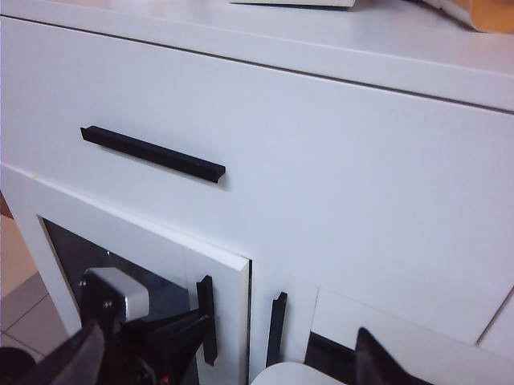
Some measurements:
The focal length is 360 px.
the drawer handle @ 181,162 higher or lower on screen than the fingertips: higher
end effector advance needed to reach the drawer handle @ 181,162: 0.211m
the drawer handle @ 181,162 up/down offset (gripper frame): down 0.058m
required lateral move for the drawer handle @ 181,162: left
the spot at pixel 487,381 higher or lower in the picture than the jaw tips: lower
